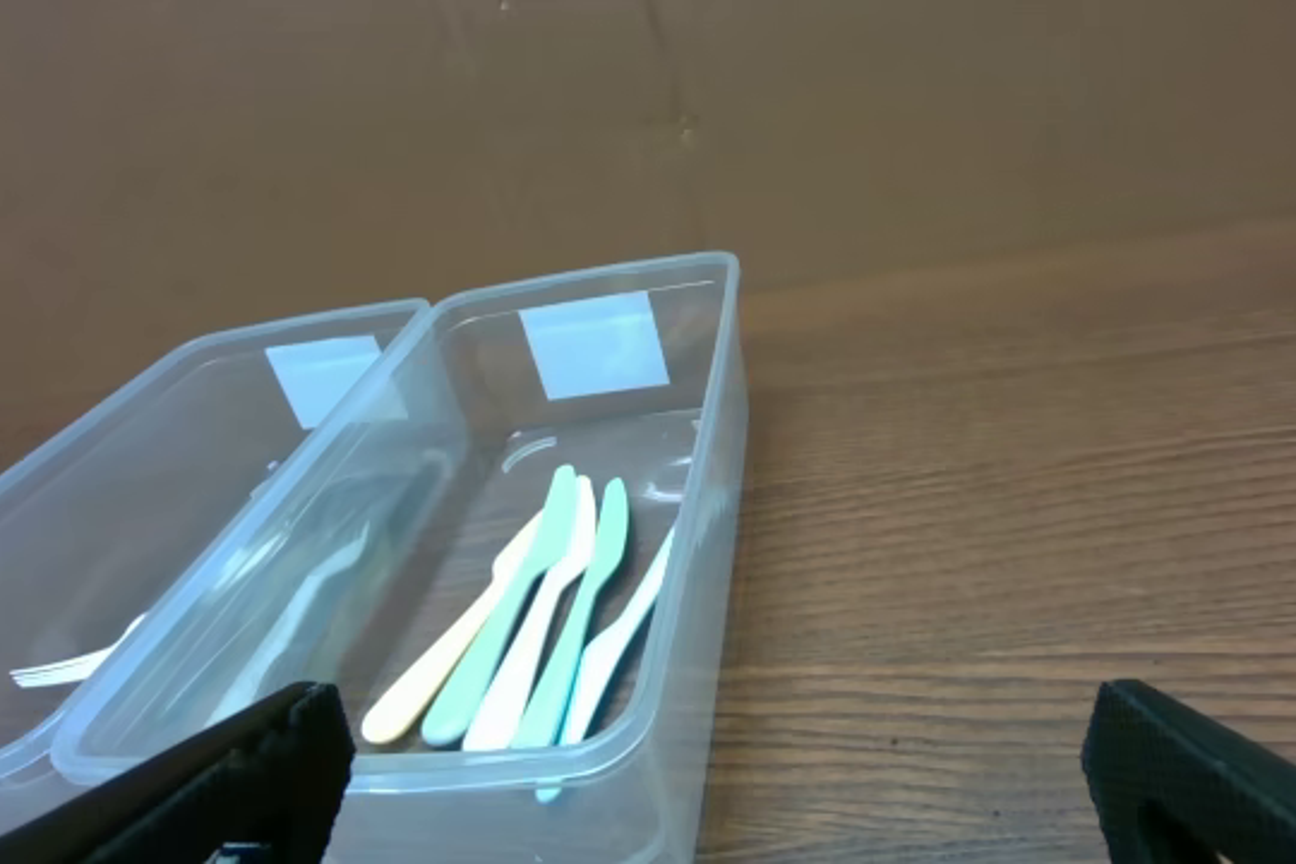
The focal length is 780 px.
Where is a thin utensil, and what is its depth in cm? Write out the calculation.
Pixel: (392, 716)
Opposite edges: (370, 742), (527, 552)
Size in the image = sqrt((527 - 370)^2 + (742 - 552)^2) = 246 px
Actual size: about 11.4 cm
Distance = focal length * actual size / size in the image = 780 * 11.4 / 246 = 36.1 cm
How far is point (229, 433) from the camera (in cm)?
51.8
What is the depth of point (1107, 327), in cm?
48.3
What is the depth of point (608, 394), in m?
0.49
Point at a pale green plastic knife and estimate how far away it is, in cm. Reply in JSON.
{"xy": [462, 694], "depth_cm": 33.4}
